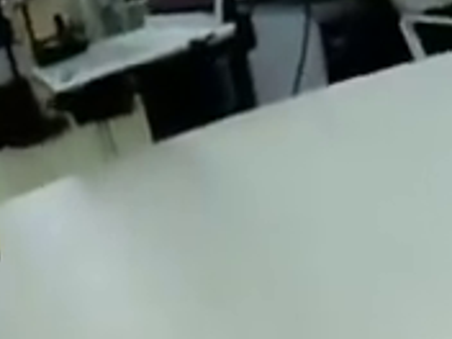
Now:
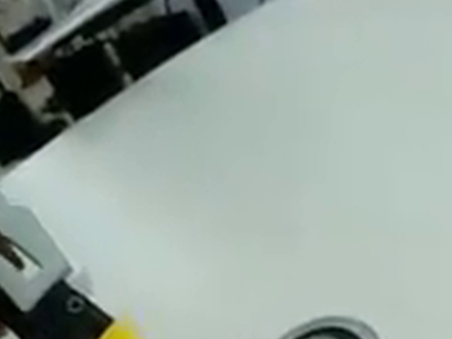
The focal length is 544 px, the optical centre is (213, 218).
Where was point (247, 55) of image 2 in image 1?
[267, 147]
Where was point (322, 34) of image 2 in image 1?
[344, 157]
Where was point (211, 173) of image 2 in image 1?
[210, 283]
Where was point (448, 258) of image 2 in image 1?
out of view
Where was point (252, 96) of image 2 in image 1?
[265, 206]
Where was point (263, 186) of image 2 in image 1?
[255, 316]
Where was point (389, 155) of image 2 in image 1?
[376, 324]
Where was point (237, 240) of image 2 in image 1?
out of view
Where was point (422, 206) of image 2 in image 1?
out of view
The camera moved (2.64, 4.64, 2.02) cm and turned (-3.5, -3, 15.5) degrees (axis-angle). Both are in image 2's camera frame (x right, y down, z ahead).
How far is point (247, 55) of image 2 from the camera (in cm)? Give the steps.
In image 1: (267, 147)
Lens distortion: too large to triangulate
Estimated depth ≈ 52.3 cm
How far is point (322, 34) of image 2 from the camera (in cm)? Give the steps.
In image 1: (344, 157)
Lens distortion: too large to triangulate
Estimated depth ≈ 47.9 cm
